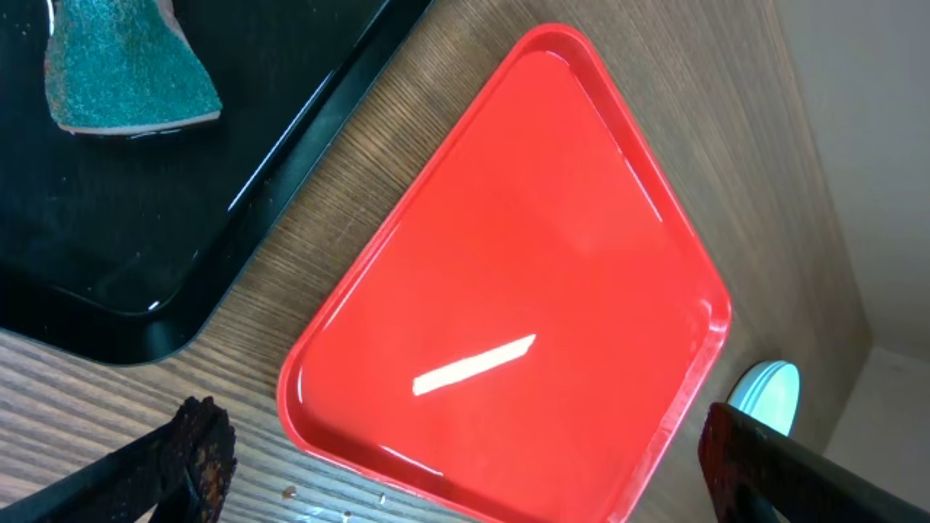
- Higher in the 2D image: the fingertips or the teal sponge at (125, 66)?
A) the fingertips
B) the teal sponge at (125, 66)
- B) the teal sponge at (125, 66)
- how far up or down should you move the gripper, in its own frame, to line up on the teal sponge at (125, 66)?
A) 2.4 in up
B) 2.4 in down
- A) 2.4 in up
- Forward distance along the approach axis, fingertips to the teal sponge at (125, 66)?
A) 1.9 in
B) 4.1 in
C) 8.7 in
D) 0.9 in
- B) 4.1 in
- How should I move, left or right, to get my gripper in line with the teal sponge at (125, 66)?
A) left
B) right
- A) left
